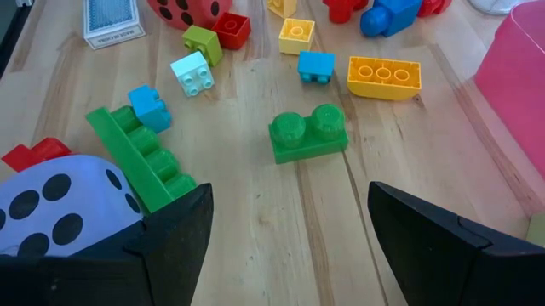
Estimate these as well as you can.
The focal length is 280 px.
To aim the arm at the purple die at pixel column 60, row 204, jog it 131 millimetres to the left and 26 millimetres down.
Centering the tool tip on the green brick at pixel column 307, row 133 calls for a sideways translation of 18 millimetres to the right.
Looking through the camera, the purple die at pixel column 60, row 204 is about 156 millimetres away.
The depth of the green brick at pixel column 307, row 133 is 226 millimetres.
